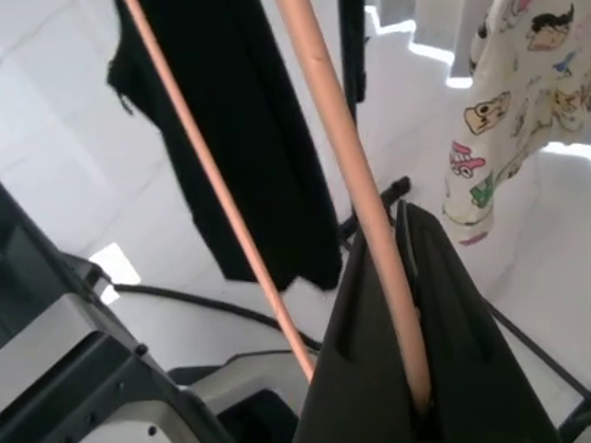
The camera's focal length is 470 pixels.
Quick sanity check: point (x=118, y=232) more than 0.6 meters out from the camera? Answer yes or no.
yes
Ranking point (x=69, y=161) and point (x=580, y=210) by distance from the camera, which comes out farther?
point (x=69, y=161)
Give me the direct distance from point (x=61, y=68) to point (x=118, y=232).
0.72 meters
Looking at this photo, would you say point (x=577, y=285) is nearer to the camera than point (x=390, y=183)? Answer yes or no.
yes
Tell me which of point (x=75, y=235) and point (x=61, y=68) is more distant from the lens.
point (x=61, y=68)
How far apart, point to point, are point (x=580, y=210) and point (x=69, y=161)?
1.48 meters
